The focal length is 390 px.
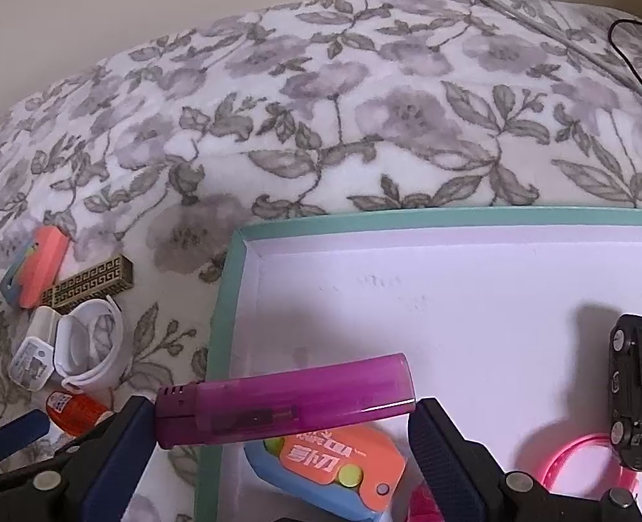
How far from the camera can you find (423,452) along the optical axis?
3.78 inches

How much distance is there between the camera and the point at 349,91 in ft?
0.904

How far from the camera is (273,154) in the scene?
25.8 cm

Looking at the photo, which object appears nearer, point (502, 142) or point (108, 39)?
point (502, 142)

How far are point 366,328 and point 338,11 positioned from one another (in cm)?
32.1

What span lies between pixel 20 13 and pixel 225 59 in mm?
351

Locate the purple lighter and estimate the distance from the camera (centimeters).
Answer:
(285, 400), 10.8 centimeters

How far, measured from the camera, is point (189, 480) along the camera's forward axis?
0.573ft

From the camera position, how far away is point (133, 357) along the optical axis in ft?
0.703

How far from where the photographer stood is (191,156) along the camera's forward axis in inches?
10.85

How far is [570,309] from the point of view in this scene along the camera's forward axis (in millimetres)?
176

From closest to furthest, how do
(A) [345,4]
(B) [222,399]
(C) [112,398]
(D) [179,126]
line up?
(B) [222,399]
(C) [112,398]
(D) [179,126]
(A) [345,4]

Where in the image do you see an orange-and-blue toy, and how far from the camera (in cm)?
[323, 473], 14.7 cm

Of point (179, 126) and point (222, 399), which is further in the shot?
point (179, 126)

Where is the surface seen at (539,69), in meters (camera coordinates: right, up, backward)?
(0.183, 0.160, -0.260)

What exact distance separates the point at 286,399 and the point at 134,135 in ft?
0.969

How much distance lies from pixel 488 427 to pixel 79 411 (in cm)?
22.1

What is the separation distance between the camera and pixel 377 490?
0.139 metres

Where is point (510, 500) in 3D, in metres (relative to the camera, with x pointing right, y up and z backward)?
(0.041, -0.048, -0.063)
